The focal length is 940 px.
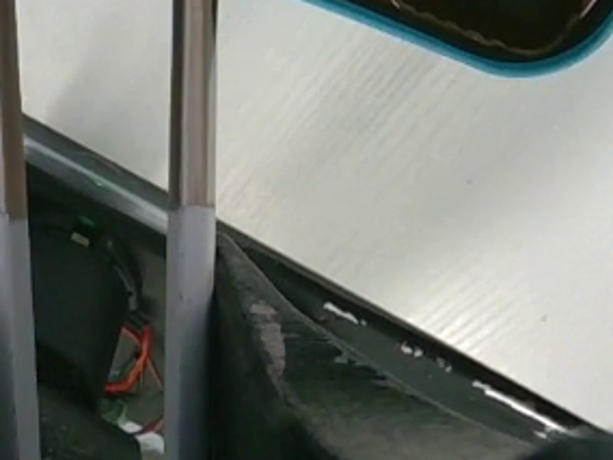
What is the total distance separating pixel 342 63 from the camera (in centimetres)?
30.0

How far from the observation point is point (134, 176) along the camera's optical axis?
33.7cm

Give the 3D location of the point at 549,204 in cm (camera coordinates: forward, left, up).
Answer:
(33.3, -7.8, 1.0)

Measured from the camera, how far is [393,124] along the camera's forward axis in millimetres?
315

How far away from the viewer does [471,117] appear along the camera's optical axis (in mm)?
312

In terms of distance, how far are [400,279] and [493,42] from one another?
0.465 feet

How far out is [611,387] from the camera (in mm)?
390

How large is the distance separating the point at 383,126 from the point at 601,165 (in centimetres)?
6.9

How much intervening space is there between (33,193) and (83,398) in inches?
3.10

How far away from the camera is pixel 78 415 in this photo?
271 mm

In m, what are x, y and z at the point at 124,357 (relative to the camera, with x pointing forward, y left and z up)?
(0.385, 0.076, -0.053)

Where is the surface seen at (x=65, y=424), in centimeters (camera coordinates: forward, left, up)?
(26.3, 6.9, -5.5)

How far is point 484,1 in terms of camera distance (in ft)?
0.78

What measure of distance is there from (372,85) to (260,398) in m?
0.23

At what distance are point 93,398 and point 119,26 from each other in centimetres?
12.4

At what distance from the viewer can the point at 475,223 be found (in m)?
0.34

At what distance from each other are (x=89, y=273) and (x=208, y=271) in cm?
21.4

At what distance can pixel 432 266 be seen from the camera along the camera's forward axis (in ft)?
1.17
